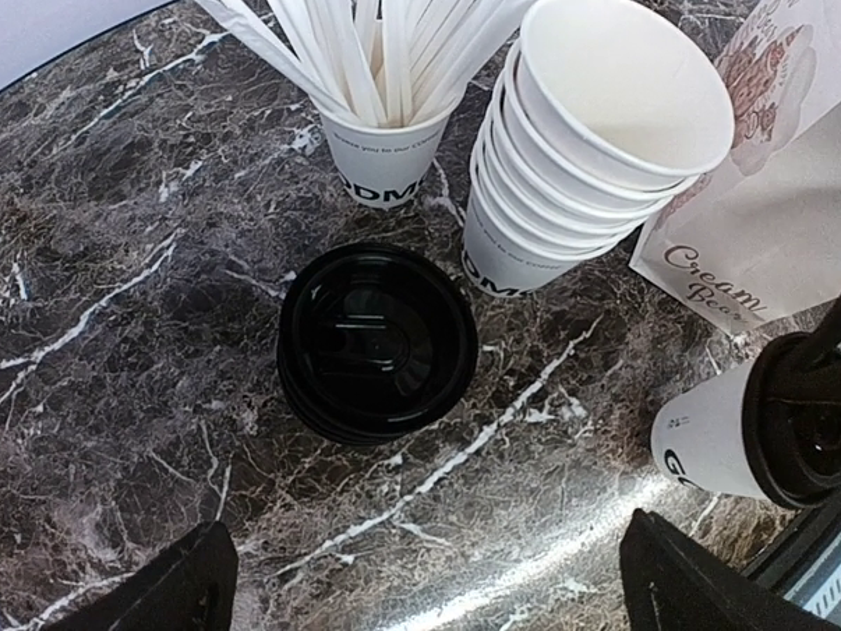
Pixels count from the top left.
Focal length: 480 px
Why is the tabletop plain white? It isn't; it's dark and marbled.
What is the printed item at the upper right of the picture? It is a pale paper bag with a brownish-pink design.
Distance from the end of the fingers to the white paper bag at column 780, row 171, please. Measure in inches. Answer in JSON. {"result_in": 9.3}
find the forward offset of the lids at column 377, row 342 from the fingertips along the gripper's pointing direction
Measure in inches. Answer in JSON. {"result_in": 5.1}
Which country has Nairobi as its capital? Kenya
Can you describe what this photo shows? A dark marbled surface with white veins holds paper cups, black lids and some white wrapped sticks or straws. A pale printed bag lies on the right, and the dark tips of a gripper show at the bottom edge.
